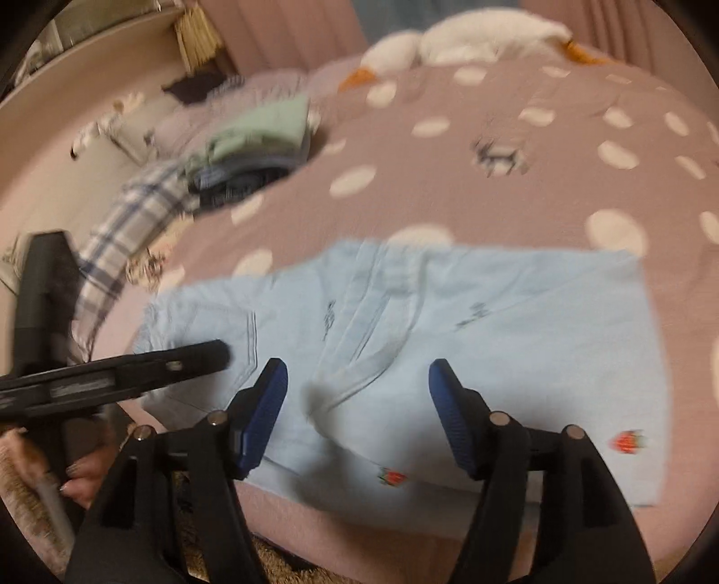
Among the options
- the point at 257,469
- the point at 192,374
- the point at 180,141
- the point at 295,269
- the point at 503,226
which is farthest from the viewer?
the point at 180,141

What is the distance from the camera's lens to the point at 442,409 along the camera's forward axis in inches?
3.85

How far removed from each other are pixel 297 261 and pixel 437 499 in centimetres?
25.2

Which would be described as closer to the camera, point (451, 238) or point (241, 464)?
point (241, 464)

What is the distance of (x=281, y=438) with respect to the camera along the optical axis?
16.3 cm

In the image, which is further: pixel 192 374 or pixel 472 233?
pixel 472 233

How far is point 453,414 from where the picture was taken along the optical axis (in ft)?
0.284

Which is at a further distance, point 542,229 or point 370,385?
point 542,229

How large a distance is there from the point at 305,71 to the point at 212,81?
523 millimetres

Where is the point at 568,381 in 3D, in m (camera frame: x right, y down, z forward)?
(0.122, 0.052, 0.122)

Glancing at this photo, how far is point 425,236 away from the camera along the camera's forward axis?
0.800ft

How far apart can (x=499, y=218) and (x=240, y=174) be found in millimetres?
436

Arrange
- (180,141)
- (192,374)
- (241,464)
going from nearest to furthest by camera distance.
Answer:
(241,464) < (192,374) < (180,141)

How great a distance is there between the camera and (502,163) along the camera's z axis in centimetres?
27.9

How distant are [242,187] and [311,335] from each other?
374mm

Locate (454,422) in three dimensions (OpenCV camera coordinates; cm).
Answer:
(3.2, 4.5, 8.4)

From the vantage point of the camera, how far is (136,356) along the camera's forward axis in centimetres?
15.4

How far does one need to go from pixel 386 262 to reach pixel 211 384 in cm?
18.5

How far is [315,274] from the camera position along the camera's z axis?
0.251 meters

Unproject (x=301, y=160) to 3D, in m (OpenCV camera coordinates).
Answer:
(-0.111, -0.248, 0.462)

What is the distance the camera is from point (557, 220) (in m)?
0.199

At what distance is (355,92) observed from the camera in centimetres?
50.3

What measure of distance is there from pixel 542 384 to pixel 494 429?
0.289 feet
